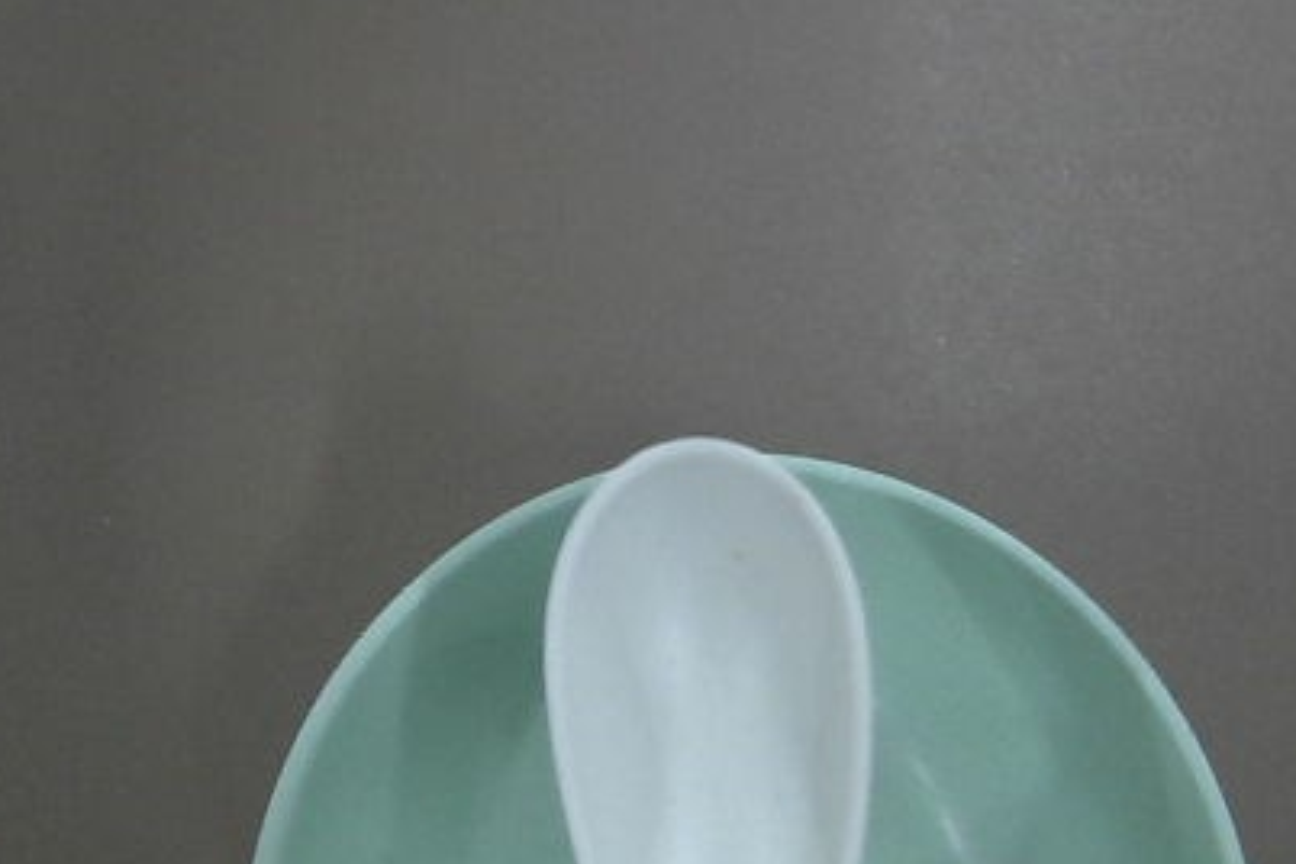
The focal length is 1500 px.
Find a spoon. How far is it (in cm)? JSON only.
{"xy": [707, 643], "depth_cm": 18.5}
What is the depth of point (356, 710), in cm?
21.1
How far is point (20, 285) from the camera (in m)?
0.29
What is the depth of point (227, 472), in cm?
27.8
